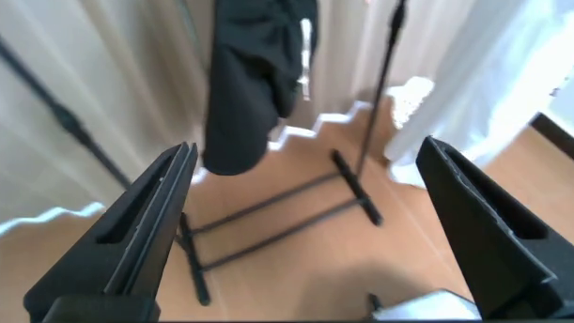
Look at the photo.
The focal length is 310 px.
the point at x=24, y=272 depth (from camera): 131 cm
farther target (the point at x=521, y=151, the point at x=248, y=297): the point at x=521, y=151
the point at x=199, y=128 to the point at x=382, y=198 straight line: 86 cm
